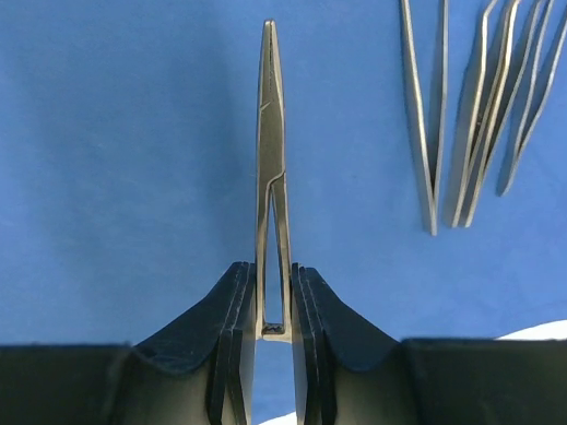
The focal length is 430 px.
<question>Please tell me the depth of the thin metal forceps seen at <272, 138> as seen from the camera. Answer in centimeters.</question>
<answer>10.7</answer>
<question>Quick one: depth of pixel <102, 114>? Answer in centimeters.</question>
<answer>13.9</answer>
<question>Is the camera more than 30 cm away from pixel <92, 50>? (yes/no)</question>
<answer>no</answer>
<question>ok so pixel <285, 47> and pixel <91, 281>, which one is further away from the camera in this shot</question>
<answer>pixel <91, 281></answer>
